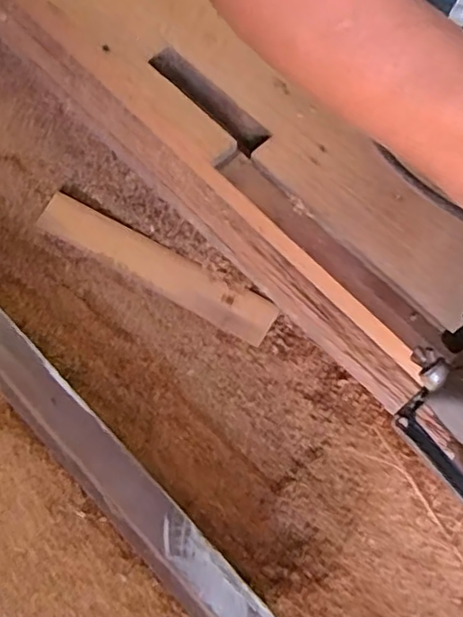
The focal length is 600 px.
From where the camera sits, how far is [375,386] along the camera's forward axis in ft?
1.719

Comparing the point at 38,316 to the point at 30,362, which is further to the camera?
the point at 38,316

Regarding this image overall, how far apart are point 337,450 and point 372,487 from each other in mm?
52

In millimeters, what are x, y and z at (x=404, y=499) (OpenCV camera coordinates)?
(186, 205, 677)

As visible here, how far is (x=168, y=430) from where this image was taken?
663 mm

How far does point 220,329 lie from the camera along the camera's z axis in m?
0.697

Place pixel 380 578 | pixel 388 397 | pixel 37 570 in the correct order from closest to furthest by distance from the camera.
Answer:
1. pixel 388 397
2. pixel 37 570
3. pixel 380 578

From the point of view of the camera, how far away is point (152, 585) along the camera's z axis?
0.584m

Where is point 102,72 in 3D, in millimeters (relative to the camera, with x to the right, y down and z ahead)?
(-126, -231, 564)

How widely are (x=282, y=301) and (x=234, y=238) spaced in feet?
0.241

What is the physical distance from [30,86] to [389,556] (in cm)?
75.0

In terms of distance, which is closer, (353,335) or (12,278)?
(353,335)

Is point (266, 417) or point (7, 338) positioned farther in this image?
point (266, 417)

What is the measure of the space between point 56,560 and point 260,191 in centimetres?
39.9

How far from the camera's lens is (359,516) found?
66.0 centimetres

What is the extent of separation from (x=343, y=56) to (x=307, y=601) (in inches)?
20.66

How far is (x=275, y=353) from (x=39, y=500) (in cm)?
29.2

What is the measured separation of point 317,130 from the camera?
536mm

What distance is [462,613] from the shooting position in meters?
0.692

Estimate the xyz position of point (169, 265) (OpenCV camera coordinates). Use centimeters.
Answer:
(-7.4, -5.2, 70.6)

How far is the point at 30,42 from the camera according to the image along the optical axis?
636mm

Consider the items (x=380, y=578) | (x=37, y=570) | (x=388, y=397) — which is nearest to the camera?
(x=388, y=397)

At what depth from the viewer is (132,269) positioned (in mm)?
708
